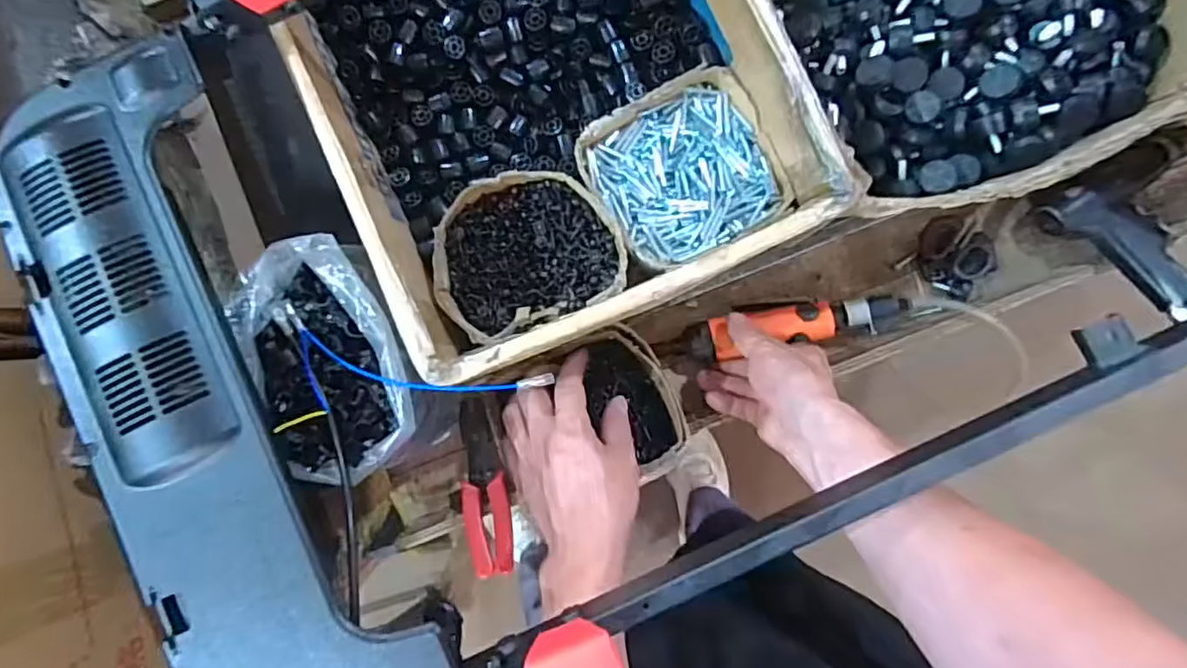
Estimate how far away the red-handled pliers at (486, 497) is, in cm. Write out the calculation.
Edge pixels: (474, 393), (494, 577)
True span across the line of sight ≈ 18.3 cm
Span in pixels = √((494 − 474)² + (577 − 393)²) = 185 px
Focal length ≈ 640 px
Depth = focal length × true span ÷ span in pixels = 640 × 18.3 ÷ 185 = 63.3 cm
